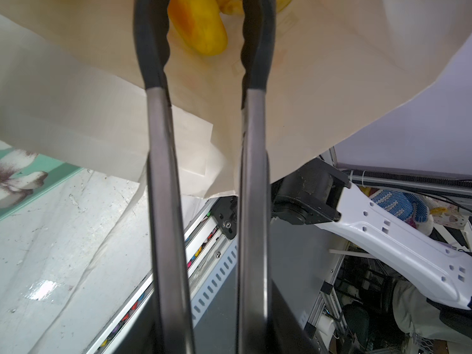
Query: Measure the sideways offset of the oblong loaf at (x=198, y=23) from the jaws. I need it in inches.
Result: My estimate is 0.6 in left.
Query: how far forward must the claw go to be level with the oblong loaf at (x=198, y=23)
I need it in inches.
Result: I'd say 6.4 in.
